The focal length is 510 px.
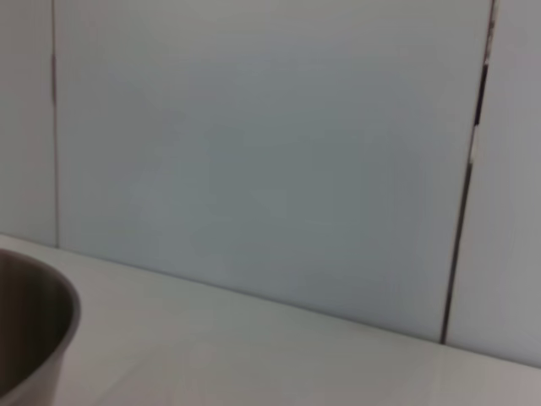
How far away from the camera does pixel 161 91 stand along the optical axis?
1.542ft

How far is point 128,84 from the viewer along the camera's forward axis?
0.484 meters

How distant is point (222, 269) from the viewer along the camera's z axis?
483 millimetres

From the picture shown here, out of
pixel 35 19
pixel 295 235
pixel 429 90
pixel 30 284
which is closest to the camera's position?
pixel 30 284

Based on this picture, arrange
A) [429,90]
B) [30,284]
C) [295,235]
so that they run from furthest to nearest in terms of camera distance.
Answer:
[295,235] → [429,90] → [30,284]

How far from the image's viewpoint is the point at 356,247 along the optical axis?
42.5 centimetres

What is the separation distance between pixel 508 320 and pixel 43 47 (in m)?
0.495

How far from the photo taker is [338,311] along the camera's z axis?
1.456 ft

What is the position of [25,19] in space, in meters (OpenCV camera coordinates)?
(-0.254, -0.187, 0.524)

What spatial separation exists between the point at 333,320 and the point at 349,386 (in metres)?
0.102

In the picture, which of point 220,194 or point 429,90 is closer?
point 429,90

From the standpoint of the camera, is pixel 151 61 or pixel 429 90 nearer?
pixel 429 90

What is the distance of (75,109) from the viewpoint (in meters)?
0.516

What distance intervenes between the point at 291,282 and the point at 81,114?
0.268m

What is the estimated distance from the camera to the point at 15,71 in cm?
54.3

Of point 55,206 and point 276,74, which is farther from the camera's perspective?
point 55,206

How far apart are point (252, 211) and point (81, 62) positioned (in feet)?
0.738

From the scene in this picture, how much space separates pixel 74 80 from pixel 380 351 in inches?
15.03

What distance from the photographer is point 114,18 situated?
475mm

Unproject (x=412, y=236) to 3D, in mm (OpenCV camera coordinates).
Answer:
(107, 25, 405)

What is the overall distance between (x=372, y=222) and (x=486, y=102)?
122mm

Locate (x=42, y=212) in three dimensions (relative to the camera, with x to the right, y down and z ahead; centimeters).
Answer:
(-25.5, 0.9, 56.3)

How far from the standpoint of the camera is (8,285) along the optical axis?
0.259 meters
